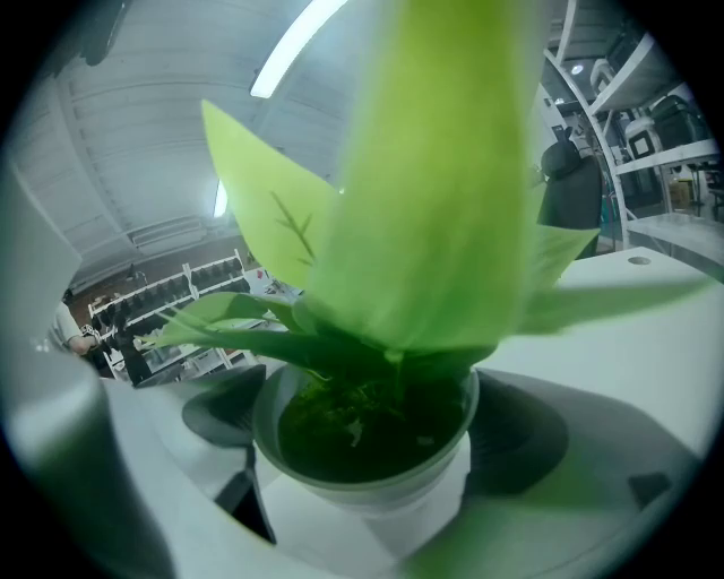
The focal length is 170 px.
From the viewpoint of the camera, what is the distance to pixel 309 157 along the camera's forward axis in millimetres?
2389

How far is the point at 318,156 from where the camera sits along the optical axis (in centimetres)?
245.3
